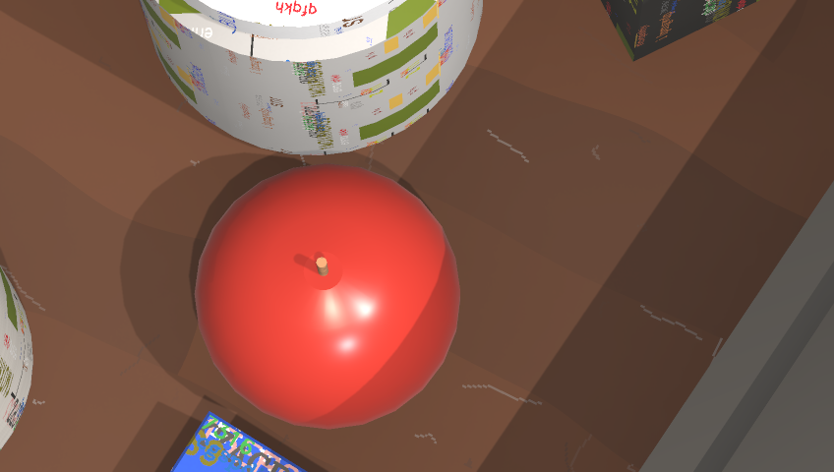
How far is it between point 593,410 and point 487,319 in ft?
0.12

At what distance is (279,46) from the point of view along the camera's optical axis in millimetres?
875

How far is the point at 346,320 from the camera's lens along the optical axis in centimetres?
90.5

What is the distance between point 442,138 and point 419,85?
40mm

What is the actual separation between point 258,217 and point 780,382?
141 millimetres

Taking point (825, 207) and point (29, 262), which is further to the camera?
point (29, 262)

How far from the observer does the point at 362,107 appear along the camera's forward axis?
3.048 ft

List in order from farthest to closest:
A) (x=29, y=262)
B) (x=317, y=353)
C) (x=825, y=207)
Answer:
(x=29, y=262) > (x=317, y=353) > (x=825, y=207)

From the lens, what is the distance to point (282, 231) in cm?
91.0

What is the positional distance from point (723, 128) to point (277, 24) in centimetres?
16.1

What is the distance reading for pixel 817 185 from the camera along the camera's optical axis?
97.1 centimetres

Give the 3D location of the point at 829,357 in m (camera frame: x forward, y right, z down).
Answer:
(0.959, 0.105, 0.031)

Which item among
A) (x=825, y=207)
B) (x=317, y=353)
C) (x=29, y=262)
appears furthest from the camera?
(x=29, y=262)

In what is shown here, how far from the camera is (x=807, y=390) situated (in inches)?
37.67

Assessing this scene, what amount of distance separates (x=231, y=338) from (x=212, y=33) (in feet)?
0.27

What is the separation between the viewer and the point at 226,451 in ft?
3.05

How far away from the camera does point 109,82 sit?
0.98 meters

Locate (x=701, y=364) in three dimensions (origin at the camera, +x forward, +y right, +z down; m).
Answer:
(0.962, 0.073, 0.033)

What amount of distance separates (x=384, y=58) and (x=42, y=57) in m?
0.13

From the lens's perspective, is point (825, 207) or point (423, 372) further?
point (423, 372)

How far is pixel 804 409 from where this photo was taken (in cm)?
95.6

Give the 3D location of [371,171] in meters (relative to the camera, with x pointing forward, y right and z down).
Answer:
(0.935, -0.011, -0.016)
